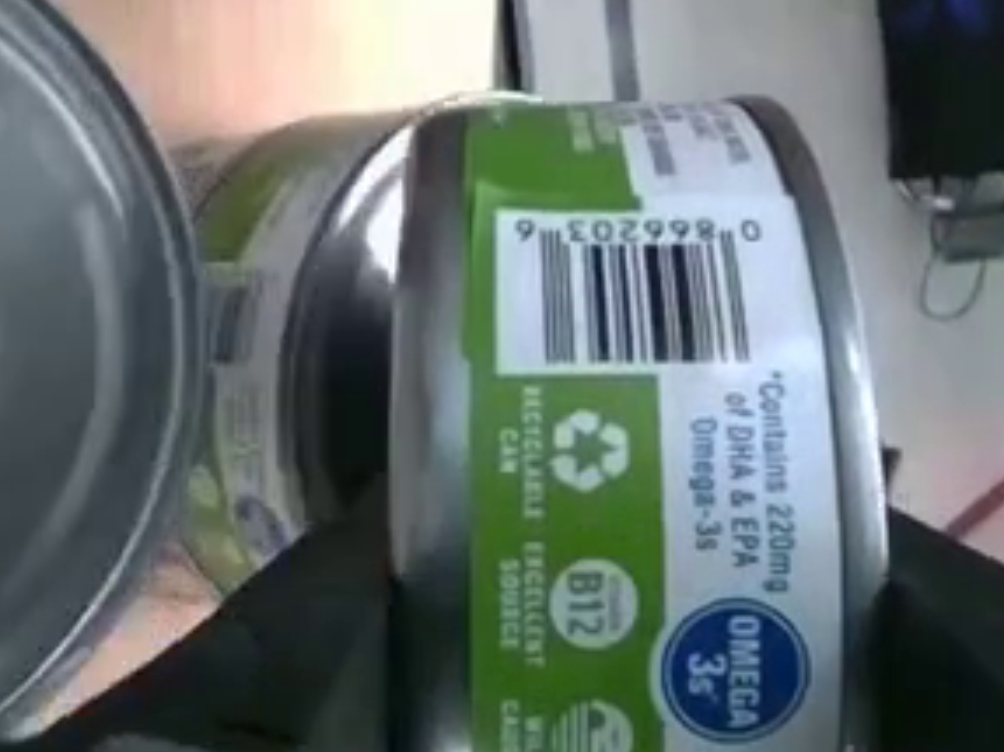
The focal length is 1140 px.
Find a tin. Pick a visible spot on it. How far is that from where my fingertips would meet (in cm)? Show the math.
Where the fingertips would meet: pixel (617, 509), depth ≈ 10.9 cm
Tin: pixel (638, 466), depth ≈ 7.7 cm
Forward = object depth - fingertip depth = 7.7 - 10.9 = -3.2 cm
Right of the fingertips ≈ -0.2 cm
Down from the fingertips ≈ -0.8 cm
Straight-line distance = √(forward² + right² + down²) = √((-3.2)² + (-0.2)² + (-0.8)²) = 3.3 cm
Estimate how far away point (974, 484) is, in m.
2.919
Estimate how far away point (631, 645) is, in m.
0.076
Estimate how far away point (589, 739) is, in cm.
7.6
